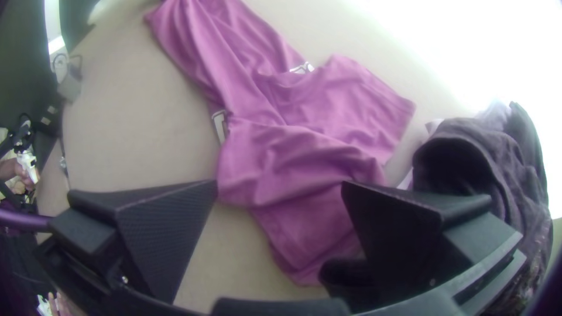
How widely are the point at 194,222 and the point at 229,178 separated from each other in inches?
4.66

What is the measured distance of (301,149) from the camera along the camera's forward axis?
0.204 meters

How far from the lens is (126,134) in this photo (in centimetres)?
25.3

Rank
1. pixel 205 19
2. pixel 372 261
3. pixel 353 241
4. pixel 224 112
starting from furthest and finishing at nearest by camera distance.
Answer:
pixel 205 19 → pixel 224 112 → pixel 353 241 → pixel 372 261

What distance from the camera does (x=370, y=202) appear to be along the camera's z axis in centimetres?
7.4

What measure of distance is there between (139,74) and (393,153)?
0.437m

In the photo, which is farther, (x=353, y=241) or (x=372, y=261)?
(x=353, y=241)

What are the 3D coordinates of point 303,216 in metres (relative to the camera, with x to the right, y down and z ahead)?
(0.023, 0.084, 0.194)

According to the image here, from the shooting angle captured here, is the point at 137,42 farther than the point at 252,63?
Yes

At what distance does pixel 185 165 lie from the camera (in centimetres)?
23.8

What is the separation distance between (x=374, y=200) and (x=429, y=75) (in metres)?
0.344

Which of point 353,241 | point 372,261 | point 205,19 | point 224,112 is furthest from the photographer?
point 205,19

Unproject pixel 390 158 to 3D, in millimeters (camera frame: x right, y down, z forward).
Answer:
(146, 33, 240)

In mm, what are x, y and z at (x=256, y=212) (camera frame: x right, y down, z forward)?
(-28, 87, 211)

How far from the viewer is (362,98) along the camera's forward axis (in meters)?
0.267

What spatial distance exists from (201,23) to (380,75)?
31.7cm

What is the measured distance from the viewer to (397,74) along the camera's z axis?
0.283 m

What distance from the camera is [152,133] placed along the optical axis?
0.253m

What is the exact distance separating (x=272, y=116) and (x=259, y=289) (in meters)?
0.216

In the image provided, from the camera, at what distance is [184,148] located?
0.806 ft

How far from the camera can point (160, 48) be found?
306 millimetres

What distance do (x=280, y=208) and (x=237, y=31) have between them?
0.905ft

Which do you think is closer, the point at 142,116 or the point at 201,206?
the point at 201,206
